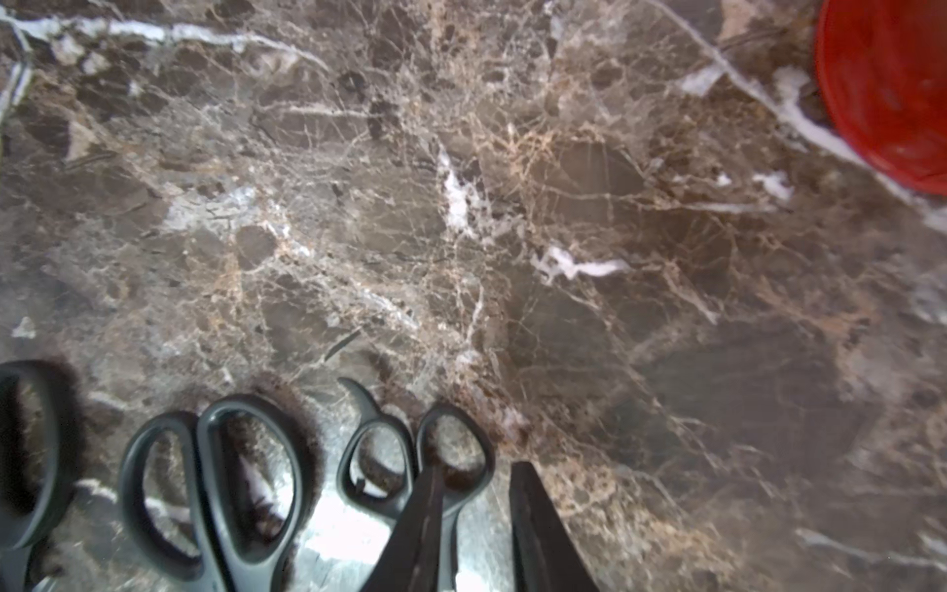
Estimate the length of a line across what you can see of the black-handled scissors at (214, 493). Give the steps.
Real size ≈ 7.1 cm
Edge pixels: (118, 493), (312, 493)
Size in pixels = 312 - 118 = 194 px
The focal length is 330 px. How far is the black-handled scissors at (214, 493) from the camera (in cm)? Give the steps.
Distance from the camera = focal length × real size / size in pixels = 330 × 7.1 / 194 = 12.1 cm
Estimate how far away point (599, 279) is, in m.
0.118
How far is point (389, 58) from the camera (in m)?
0.125
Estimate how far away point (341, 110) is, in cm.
12.6
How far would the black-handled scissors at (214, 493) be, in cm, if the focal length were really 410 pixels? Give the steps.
Distance from the camera = focal length × real size / size in pixels = 410 × 7.1 / 194 = 15.0 cm
